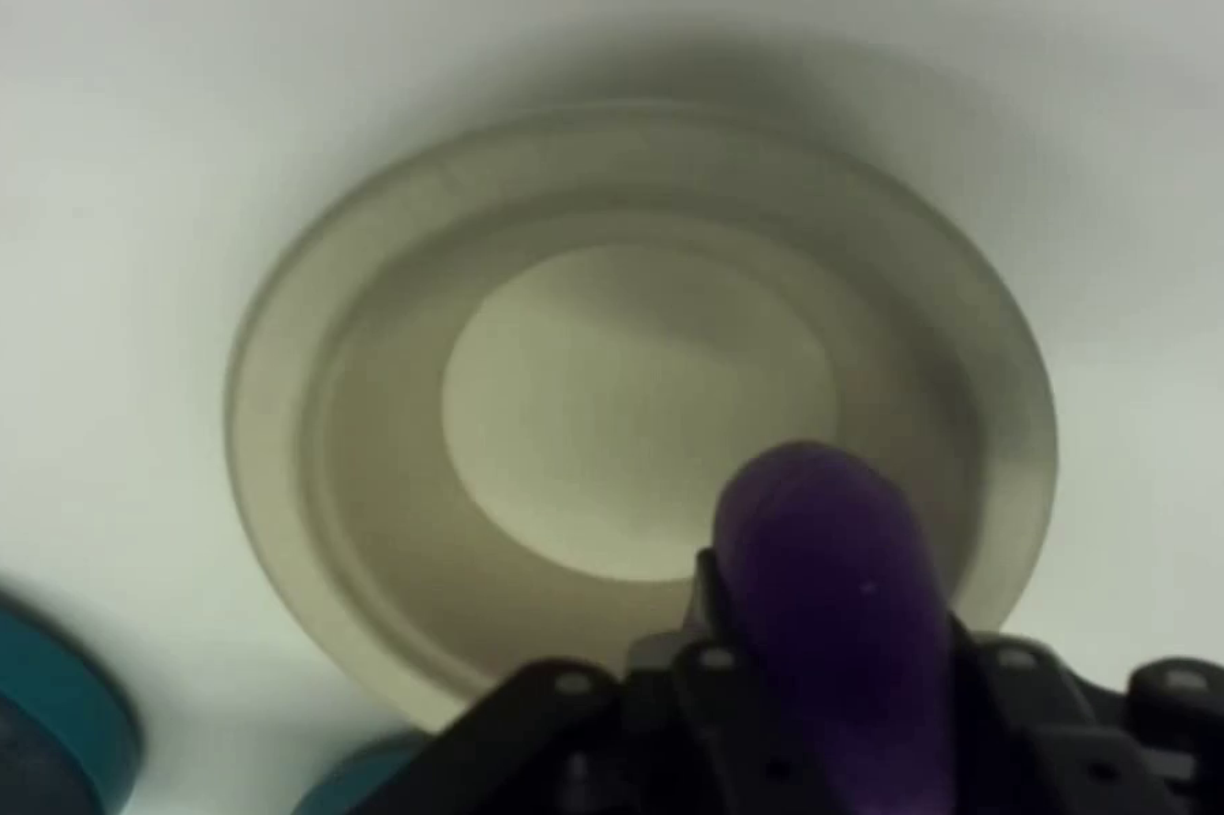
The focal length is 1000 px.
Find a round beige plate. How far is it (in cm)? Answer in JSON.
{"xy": [627, 295], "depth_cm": 20.5}
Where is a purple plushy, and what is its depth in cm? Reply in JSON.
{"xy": [821, 547], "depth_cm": 14.7}
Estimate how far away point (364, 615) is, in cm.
22.0
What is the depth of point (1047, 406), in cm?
17.1
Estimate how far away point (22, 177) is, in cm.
20.4
